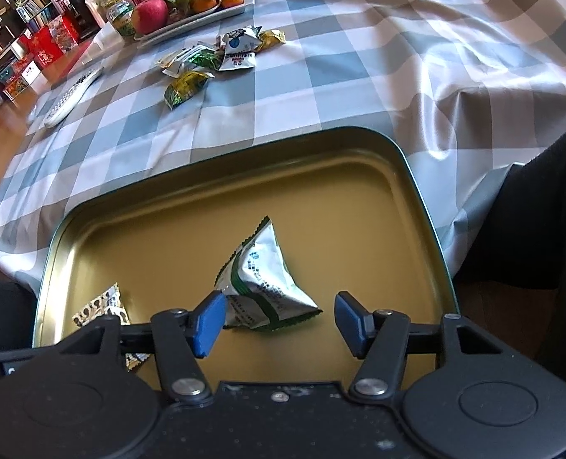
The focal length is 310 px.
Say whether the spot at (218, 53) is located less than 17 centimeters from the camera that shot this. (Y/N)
N
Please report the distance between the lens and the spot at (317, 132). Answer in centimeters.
Along the camera's viewing axis, the spot at (317, 132) is 21.1 centimeters out.
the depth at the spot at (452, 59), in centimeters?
The camera sees the spot at (452, 59) at a depth of 27.2 centimeters.
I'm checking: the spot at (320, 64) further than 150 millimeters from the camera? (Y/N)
Y
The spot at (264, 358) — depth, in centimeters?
The spot at (264, 358) is at a depth of 18.0 centimeters.
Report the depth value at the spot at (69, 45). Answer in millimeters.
The distance from the camera to the spot at (69, 45) is 1988 millimeters.
